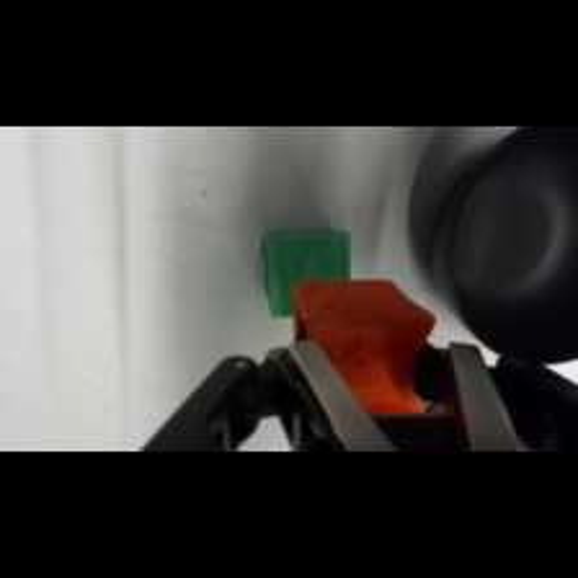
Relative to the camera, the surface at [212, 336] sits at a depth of 26.4 cm.
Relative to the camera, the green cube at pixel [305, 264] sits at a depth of 20.6 cm.
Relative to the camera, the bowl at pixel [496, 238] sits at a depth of 27.0 cm.
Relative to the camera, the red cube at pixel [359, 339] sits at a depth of 12.6 cm.
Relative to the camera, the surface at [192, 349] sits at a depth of 26.5 cm.
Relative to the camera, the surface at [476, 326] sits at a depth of 23.7 cm.
